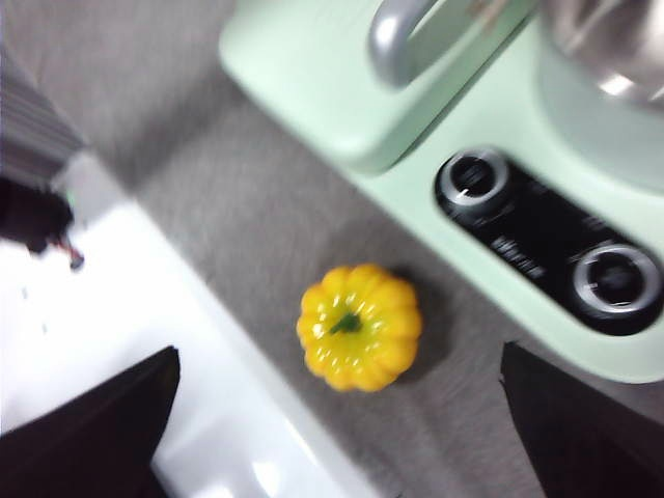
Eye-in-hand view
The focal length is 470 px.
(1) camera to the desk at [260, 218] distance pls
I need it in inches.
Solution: 15.2 in
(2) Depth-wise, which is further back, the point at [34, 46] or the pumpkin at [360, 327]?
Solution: the point at [34, 46]
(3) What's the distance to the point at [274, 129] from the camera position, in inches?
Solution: 16.0 in
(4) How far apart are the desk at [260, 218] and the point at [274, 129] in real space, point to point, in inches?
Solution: 3.2 in
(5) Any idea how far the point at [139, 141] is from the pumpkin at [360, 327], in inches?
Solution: 12.4 in
